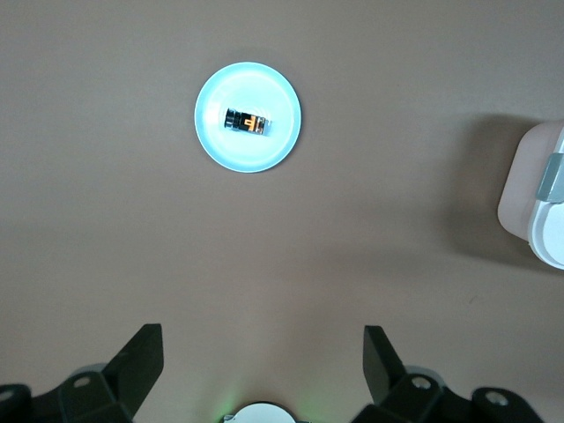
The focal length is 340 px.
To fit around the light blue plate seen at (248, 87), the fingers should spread 18.3 cm.
